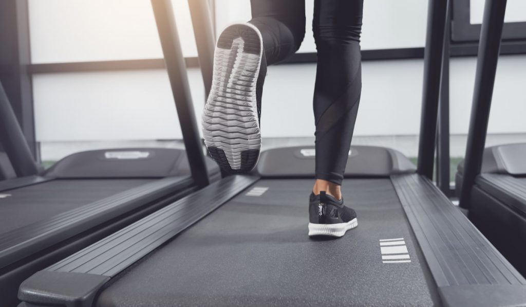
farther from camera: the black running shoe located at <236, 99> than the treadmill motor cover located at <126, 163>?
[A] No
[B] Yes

A

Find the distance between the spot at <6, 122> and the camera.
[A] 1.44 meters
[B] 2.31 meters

B

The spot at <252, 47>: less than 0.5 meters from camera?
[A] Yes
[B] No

B

